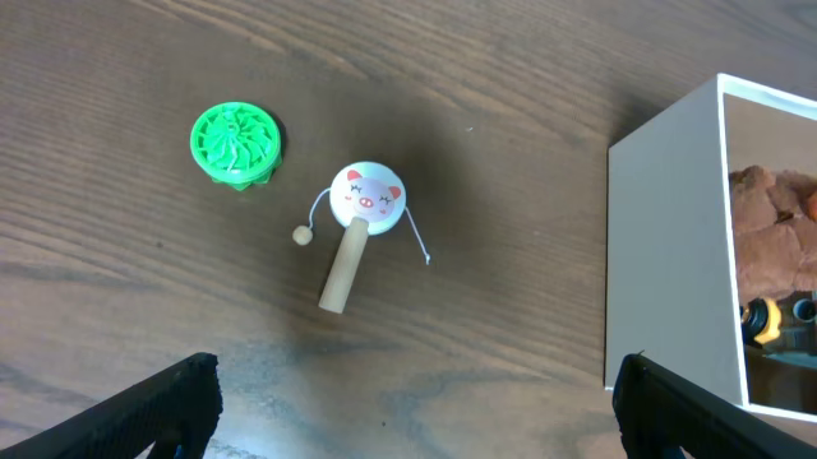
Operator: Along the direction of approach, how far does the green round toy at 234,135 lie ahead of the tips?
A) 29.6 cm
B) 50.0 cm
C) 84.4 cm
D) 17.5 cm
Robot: D) 17.5 cm
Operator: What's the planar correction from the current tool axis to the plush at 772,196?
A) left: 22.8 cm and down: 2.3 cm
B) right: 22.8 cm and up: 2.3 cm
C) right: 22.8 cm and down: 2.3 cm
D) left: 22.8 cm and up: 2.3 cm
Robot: C) right: 22.8 cm and down: 2.3 cm
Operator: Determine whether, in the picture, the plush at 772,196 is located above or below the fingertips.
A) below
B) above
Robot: B) above
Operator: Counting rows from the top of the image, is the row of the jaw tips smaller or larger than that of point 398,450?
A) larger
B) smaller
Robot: B) smaller
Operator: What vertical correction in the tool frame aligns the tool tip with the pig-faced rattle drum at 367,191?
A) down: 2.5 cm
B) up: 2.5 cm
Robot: A) down: 2.5 cm
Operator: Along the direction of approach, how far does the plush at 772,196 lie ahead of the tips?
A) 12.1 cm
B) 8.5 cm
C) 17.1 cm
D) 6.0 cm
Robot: C) 17.1 cm
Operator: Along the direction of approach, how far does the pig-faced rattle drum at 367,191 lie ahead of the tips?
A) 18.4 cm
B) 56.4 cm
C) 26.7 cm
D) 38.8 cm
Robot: A) 18.4 cm
